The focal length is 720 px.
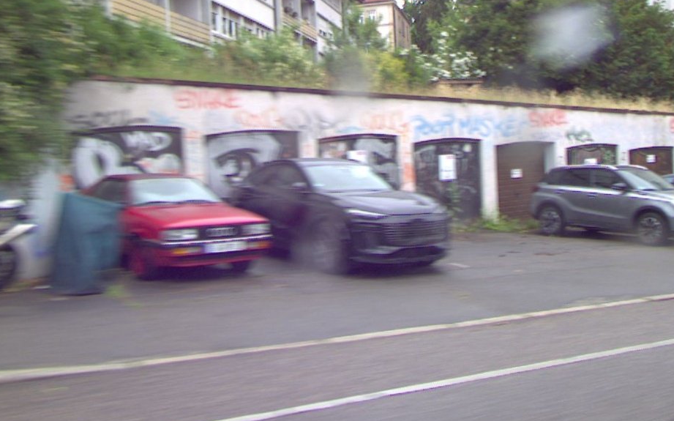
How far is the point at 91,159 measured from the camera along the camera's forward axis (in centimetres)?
1278

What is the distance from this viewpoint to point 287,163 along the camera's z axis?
49.1 ft

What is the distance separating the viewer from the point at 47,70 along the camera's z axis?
9.66 metres

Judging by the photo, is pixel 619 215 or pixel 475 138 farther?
pixel 475 138

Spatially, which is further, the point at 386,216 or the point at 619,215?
the point at 619,215

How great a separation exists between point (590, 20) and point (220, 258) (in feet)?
65.3

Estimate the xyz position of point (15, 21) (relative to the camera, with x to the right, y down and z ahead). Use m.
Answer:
(-4.15, -2.33, 8.95)

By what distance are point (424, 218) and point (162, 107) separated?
581 centimetres

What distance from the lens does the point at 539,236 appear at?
14.9m

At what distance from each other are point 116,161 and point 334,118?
4766 millimetres

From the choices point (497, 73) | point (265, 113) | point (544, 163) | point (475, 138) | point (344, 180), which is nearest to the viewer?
point (344, 180)

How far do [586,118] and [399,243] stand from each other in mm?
11624

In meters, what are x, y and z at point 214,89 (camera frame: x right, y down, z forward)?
(-2.41, -2.28, 13.91)

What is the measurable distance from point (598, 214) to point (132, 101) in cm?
1001

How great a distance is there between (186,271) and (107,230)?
1.46m

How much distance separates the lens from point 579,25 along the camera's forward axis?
24.6 metres

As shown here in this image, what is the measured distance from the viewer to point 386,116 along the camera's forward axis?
1615 centimetres

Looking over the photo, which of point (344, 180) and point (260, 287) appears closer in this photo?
point (260, 287)

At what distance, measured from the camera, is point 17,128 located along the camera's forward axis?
9.10m

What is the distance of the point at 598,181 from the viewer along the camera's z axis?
16161 millimetres

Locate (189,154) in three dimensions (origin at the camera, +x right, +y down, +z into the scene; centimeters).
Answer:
(-285, -104, 1368)

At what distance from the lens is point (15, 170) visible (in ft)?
29.5

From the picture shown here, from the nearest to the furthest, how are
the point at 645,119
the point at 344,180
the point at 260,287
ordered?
the point at 260,287, the point at 344,180, the point at 645,119
